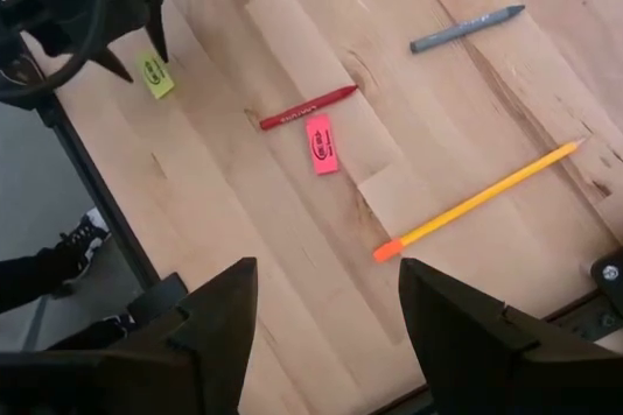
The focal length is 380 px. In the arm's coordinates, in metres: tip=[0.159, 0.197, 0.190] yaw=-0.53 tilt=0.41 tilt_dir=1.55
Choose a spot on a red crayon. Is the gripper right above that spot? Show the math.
Red crayon: at (342, 93)
Going straight down, the gripper lands at: (362, 229)
Gap right in the image ~ -0.016 m
Gap up in the image ~ 0.113 m
Image right, in the arm's axes = (cos(yaw), sin(yaw)) = (cos(-0.53), sin(-0.53)) = (0.863, -0.506)
Image up, in the arm's axes = (-sin(yaw), cos(yaw)) = (0.506, 0.863)
Move = gap right * image right + gap up * image up = -0.016 * (0.863, -0.506) + 0.113 * (0.506, 0.863) = (0.043, 0.106) m
New position = tip + move = (0.159, 0.197) + (0.043, 0.106) = (0.202, 0.303) m
Distance to move = sqrt(0.043**2 + 0.106**2) = 0.114 m
Lined up (within 0.02 m)? 0.114 >= 0.02, so no
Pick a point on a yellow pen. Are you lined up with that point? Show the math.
Yellow pen: at (391, 250)
Going straight down, the gripper lands at: (362, 229)
Gap right in the image ~ 0.024 m
Gap up in the image ~ -0.015 m
Image right, in the arm's axes = (cos(yaw), sin(yaw)) = (cos(-0.53), sin(-0.53)) = (0.863, -0.506)
Image up, in the arm's axes = (-sin(yaw), cos(yaw)) = (0.506, 0.863)
Move = gap right * image right + gap up * image up = 0.024 * (0.863, -0.506) + (-0.015) * (0.506, 0.863) = (0.013, -0.025) m
New position = tip + move = (0.159, 0.197) + (0.013, -0.025) = (0.172, 0.172) m
Distance to move = sqrt(0.013**2 + (-0.025)**2) = 0.028 m
Lined up (within 0.02 m)? 0.028 >= 0.02, so no
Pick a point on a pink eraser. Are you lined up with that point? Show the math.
Pink eraser: at (319, 122)
Going straight down, the gripper lands at: (362, 229)
Gap right in the image ~ -0.036 m
Gap up in the image ~ 0.089 m
Image right, in the arm's axes = (cos(yaw), sin(yaw)) = (cos(-0.53), sin(-0.53)) = (0.863, -0.506)
Image up, in the arm's axes = (-sin(yaw), cos(yaw)) = (0.506, 0.863)
Move = gap right * image right + gap up * image up = -0.036 * (0.863, -0.506) + 0.089 * (0.506, 0.863) = (0.014, 0.095) m
New position = tip + move = (0.159, 0.197) + (0.014, 0.095) = (0.173, 0.292) m
Distance to move = sqrt(0.014**2 + 0.095**2) = 0.096 m
Lined up (within 0.02 m)? 0.096 >= 0.02, so no
